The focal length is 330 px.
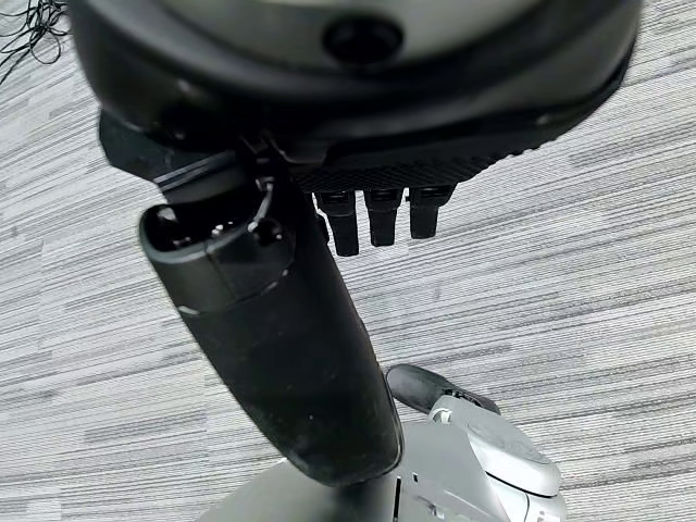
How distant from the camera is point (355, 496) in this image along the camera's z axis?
0.548 ft

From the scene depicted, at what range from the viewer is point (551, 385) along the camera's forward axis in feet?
1.754

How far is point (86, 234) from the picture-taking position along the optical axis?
2.894 ft

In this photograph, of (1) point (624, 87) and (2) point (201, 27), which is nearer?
(2) point (201, 27)

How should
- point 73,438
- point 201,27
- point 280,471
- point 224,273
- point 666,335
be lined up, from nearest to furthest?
point 201,27 < point 224,273 < point 280,471 < point 666,335 < point 73,438

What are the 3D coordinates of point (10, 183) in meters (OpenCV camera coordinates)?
(-1.177, -0.299, 1.127)

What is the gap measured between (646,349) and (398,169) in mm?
655

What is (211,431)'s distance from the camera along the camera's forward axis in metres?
0.645

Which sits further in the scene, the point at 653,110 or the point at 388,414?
the point at 653,110

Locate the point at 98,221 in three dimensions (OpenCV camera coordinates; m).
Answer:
(-0.668, -0.128, 0.878)

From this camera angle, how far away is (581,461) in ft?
1.674

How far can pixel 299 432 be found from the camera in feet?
0.310

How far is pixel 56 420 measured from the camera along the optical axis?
0.772 m

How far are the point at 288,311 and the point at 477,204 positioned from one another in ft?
1.981

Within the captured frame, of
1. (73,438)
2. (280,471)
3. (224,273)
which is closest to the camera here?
(224,273)

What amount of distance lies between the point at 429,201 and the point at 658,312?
2.028ft

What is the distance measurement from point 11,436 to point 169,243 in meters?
1.205

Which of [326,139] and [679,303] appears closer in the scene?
[326,139]

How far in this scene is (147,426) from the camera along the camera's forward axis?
687mm

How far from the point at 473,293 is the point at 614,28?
0.574m

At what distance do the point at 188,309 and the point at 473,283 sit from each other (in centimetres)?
57.6

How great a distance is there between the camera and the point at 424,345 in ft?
1.926

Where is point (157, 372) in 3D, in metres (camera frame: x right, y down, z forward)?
(-0.409, 0.222, 0.702)
